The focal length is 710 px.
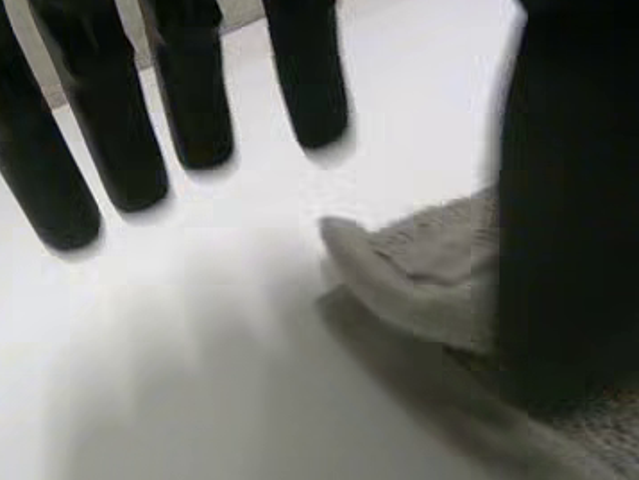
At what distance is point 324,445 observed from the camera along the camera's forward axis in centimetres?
16.0

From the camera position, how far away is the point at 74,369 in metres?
0.225

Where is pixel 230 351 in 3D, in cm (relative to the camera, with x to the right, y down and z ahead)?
(-2.7, 3.3, 20.6)

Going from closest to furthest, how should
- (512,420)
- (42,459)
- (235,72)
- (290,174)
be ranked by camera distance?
(512,420), (42,459), (290,174), (235,72)

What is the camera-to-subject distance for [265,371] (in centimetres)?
19.2

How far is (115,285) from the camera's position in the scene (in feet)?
0.885

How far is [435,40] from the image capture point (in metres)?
0.411

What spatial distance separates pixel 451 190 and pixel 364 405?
106 mm

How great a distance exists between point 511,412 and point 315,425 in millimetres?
46

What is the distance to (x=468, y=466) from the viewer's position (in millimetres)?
142

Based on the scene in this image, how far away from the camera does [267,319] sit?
21.4cm

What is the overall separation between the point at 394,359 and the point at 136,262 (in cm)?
14.0

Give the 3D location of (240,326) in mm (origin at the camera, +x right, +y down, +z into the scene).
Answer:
(-24, 27, 215)

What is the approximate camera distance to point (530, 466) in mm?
137

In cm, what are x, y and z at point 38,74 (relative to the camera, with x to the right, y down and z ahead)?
(-23.8, -13.9, 60.6)

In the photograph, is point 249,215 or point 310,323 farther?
point 249,215

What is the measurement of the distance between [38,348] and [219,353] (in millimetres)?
81

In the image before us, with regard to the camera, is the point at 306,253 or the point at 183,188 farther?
the point at 183,188

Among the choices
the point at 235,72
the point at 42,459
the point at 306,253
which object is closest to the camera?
the point at 42,459

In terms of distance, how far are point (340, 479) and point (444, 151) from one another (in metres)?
0.162

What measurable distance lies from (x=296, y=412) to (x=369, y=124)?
0.187 metres

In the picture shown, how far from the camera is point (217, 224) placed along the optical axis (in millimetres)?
287

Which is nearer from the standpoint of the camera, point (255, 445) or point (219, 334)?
point (255, 445)
